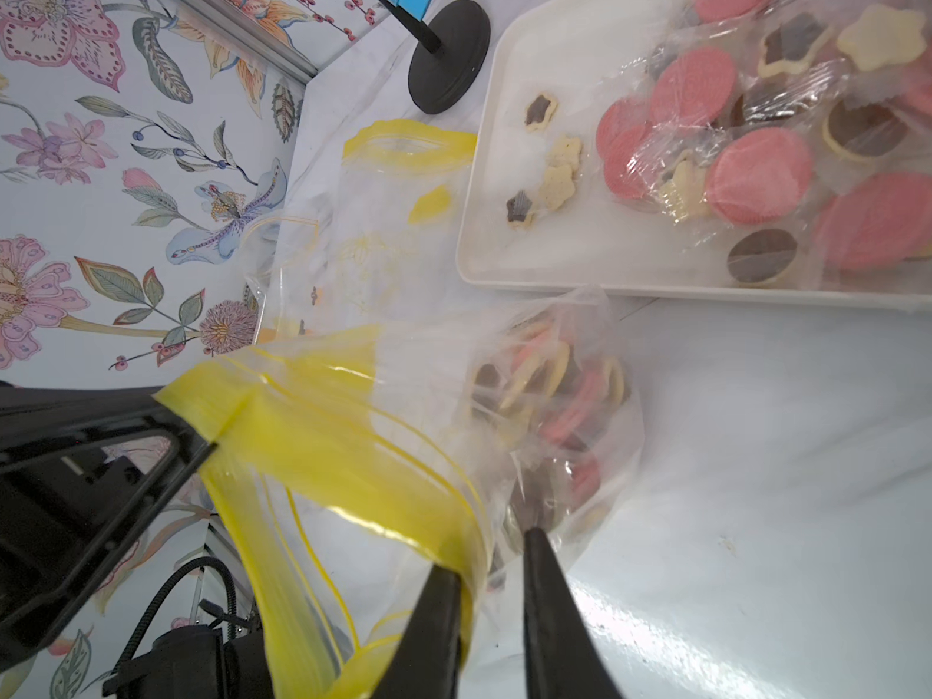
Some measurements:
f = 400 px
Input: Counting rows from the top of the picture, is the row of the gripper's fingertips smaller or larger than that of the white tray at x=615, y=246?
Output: larger
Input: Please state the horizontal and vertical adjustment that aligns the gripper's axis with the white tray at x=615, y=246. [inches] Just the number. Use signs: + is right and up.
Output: [+3.4, +0.8]
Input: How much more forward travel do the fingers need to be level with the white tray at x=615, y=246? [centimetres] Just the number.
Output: 20.6
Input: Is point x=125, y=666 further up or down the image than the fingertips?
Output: down
